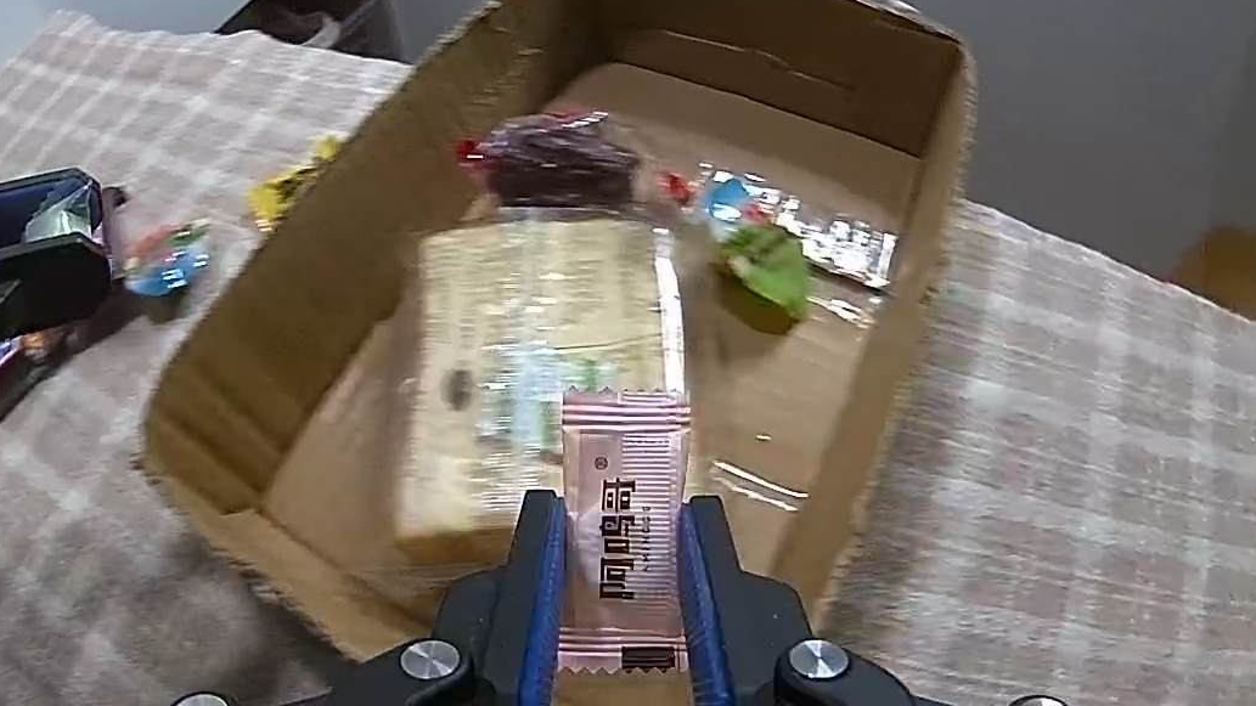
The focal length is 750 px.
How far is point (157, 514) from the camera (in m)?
0.218
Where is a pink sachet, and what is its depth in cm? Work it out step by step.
Pixel: (624, 444)
Opposite edges: (623, 670), (625, 393)
Apparent size = √((625 - 623)² + (670 - 393)²) = 277 px
Physical size ≈ 4.9 cm
Distance from the camera = focal length · physical size / apparent size = 750 · 4.9 / 277 = 13.3 cm
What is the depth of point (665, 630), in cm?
12.2
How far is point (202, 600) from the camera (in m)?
0.201
